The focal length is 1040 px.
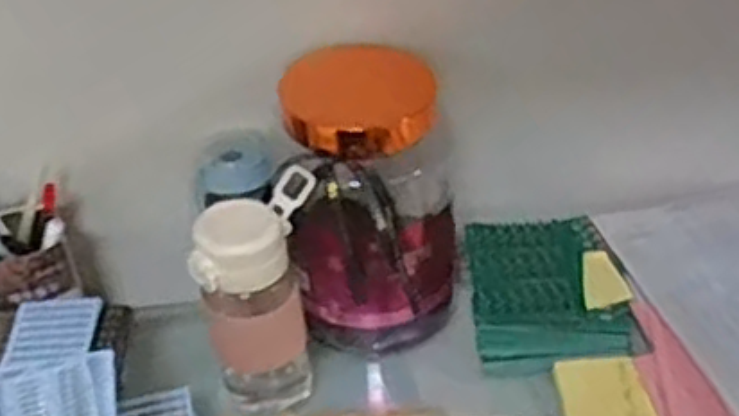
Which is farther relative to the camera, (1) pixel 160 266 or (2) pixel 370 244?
(1) pixel 160 266

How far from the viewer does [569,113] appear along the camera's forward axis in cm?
102.4

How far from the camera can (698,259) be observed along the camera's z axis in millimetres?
944

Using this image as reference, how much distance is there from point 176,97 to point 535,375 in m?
0.392

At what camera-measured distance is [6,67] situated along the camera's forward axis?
2.988 ft

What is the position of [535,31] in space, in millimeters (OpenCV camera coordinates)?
(156, -165, 978)

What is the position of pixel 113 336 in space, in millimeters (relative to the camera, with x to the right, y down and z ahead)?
(-193, 100, 838)

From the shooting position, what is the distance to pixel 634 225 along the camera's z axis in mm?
980

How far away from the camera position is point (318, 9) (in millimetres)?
902

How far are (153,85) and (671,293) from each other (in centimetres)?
48.8

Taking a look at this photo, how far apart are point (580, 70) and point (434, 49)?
14.8 centimetres

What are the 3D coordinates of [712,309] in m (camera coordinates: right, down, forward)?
(0.312, 0.091, 0.908)

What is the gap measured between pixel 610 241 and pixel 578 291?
8.7cm

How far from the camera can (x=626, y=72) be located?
1.000 metres

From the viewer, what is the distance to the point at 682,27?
96.7cm

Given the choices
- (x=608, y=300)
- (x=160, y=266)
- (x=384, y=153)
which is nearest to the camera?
(x=384, y=153)

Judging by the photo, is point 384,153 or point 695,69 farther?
point 695,69

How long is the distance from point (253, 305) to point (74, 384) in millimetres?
169

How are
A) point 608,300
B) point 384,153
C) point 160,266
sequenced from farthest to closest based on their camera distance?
point 160,266 → point 608,300 → point 384,153

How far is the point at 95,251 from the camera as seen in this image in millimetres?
987

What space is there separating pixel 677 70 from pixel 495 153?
195 mm

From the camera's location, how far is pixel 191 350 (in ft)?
3.130

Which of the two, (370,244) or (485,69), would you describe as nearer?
(370,244)
